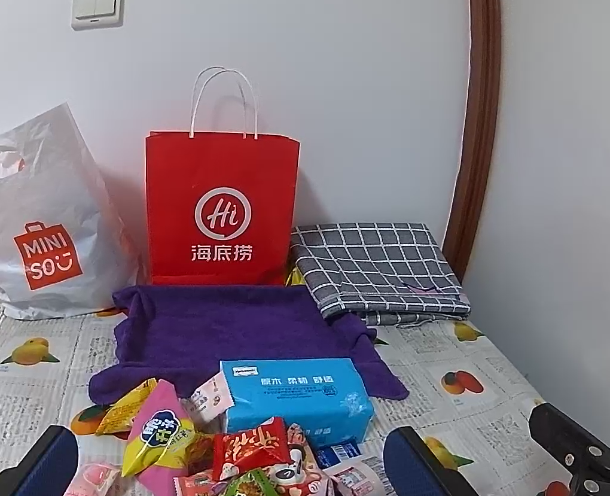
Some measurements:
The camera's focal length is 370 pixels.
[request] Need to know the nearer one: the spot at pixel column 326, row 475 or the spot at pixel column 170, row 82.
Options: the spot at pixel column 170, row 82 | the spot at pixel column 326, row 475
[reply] the spot at pixel column 326, row 475
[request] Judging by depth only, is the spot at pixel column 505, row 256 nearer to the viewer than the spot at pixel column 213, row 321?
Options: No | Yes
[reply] No
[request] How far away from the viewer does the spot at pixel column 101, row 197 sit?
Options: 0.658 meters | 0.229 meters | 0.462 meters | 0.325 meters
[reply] 0.462 meters
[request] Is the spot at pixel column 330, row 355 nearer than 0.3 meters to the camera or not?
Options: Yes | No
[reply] No
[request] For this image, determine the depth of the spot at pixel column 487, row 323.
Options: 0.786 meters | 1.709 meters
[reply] 0.786 meters
